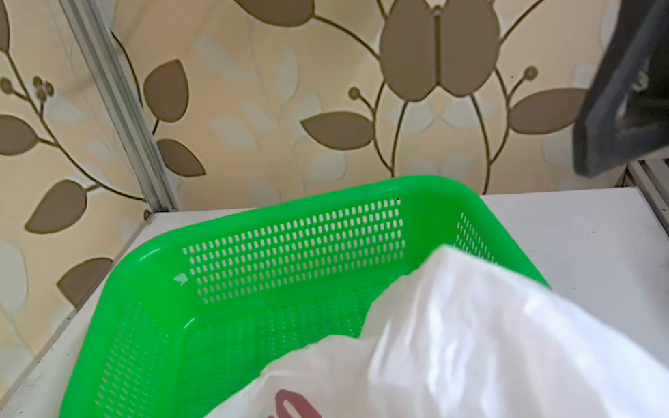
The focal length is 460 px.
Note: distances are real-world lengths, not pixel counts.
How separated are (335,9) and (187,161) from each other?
13.09 inches

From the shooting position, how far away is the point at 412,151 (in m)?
0.696

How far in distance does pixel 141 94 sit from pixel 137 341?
42.9 centimetres

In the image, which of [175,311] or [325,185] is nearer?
[175,311]

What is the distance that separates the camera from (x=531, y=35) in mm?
594

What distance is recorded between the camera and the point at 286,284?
0.518 meters

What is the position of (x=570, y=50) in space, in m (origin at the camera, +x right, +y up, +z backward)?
(0.290, 0.178, -0.595)

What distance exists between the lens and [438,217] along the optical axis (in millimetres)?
492

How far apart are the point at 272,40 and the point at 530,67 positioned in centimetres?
33.9

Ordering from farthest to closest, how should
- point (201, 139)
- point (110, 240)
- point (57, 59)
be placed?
1. point (201, 139)
2. point (110, 240)
3. point (57, 59)

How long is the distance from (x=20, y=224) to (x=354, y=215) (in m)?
0.395

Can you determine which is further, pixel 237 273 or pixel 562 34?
pixel 562 34

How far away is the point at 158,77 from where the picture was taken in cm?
70.7

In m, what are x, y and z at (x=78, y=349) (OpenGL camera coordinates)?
(-0.299, -0.155, -0.512)

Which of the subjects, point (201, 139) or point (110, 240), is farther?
point (201, 139)

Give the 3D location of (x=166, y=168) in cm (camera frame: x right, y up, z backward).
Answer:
(-28.5, 5.9, -78.6)

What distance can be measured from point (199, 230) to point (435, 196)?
25.4 centimetres

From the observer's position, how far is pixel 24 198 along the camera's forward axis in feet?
1.793

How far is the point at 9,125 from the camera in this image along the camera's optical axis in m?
0.543

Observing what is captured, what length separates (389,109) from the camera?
0.671 meters

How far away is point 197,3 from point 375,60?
24.7 cm

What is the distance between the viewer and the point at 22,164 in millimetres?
553

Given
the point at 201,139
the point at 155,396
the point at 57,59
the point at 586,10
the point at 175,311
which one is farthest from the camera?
the point at 201,139
